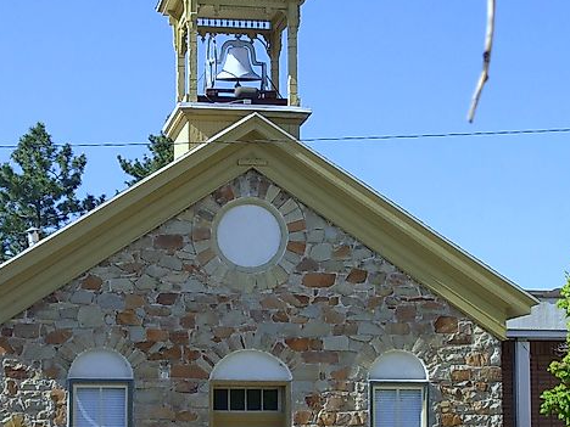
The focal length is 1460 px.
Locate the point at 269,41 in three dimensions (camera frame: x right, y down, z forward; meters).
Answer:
(-0.27, -2.99, 25.58)

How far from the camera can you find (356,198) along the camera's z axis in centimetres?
2320

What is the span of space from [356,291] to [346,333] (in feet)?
2.29

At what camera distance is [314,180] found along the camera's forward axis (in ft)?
76.3

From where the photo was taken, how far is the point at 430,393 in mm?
23458

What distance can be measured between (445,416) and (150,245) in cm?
546

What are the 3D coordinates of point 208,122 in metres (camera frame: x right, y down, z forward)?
(-1.26, -1.51, 24.16)

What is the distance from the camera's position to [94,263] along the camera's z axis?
22.4 meters

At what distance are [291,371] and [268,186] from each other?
9.66ft

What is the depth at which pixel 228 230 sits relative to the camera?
2300 centimetres

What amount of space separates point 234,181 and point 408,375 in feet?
13.7

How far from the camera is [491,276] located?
23.6m

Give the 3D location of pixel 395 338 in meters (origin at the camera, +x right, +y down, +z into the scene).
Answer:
(1.76, 2.00, 23.43)

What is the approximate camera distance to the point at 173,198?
22.7 m

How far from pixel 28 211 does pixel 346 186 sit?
2822 cm

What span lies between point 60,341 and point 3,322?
93 centimetres

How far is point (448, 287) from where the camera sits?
23.7m

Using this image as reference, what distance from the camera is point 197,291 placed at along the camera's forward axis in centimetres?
2274
